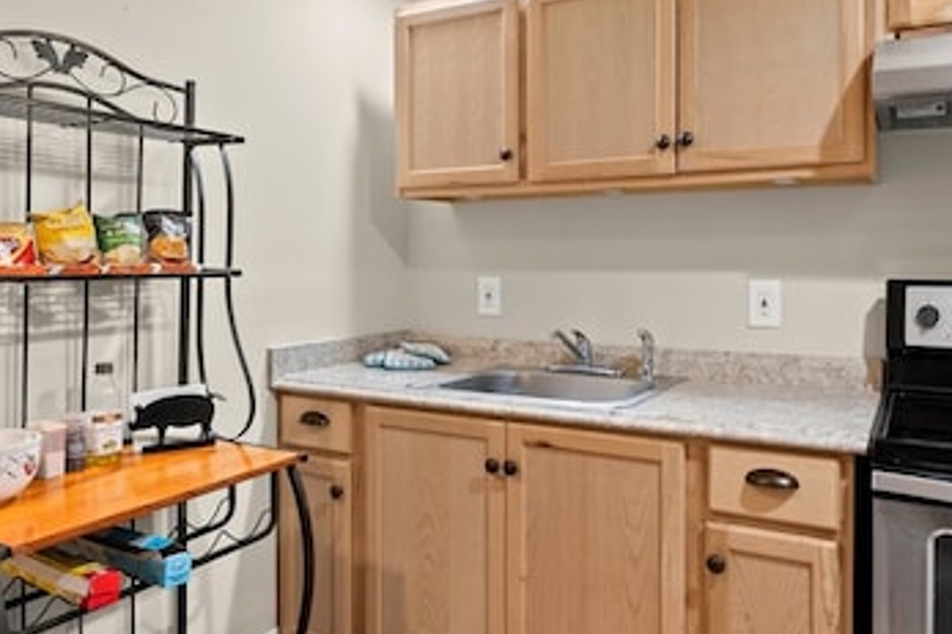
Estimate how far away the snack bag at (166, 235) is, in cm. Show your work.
Endpoints: (168, 209), (168, 267)
True size ≈ 12.9 cm
Size in the image = 267 − 209 = 58 px
Focal length ≈ 780 px
Depth = focal length × true size / size in the image = 780 × 12.9 / 58 = 173.5 cm
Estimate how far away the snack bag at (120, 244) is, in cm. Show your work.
Endpoints: (120, 212), (120, 269)
True size ≈ 12.0 cm
Size in the image = 269 − 212 = 57 px
Depth = focal length × true size / size in the image = 780 × 12.0 / 57 = 164.2 cm
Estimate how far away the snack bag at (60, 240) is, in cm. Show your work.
Endpoints: (59, 208), (72, 270)
True size ≈ 12.7 cm
Size in the image = √((72 − 59)² + (270 − 208)²) = 63 px
Depth = focal length × true size / size in the image = 780 × 12.7 / 63 = 157.2 cm
